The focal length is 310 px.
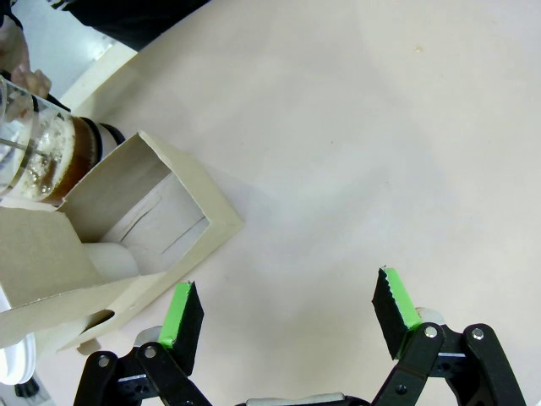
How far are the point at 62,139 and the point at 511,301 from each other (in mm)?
426

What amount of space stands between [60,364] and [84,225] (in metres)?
0.209

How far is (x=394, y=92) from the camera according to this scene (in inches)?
10.11

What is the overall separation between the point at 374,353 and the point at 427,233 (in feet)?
0.375

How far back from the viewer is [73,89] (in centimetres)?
130.4

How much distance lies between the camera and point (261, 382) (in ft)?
0.821

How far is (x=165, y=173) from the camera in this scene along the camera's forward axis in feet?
0.917

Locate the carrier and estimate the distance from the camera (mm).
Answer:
(38, 263), 131 mm

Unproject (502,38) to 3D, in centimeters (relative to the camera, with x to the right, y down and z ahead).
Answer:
(26.9, -19.5, 24.1)

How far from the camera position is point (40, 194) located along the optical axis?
8.18 inches

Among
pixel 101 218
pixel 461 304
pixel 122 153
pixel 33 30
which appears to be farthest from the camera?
pixel 33 30

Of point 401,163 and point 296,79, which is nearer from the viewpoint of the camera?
point 401,163

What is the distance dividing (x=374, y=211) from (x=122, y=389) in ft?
0.739

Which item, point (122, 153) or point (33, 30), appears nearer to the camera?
point (122, 153)

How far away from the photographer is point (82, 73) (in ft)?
4.289

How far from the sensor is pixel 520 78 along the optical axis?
235mm

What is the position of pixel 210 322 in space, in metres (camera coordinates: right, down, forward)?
(-0.055, 0.105, 0.263)

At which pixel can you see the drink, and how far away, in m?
[72,161], 0.218 m

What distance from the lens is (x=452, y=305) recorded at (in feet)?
0.757
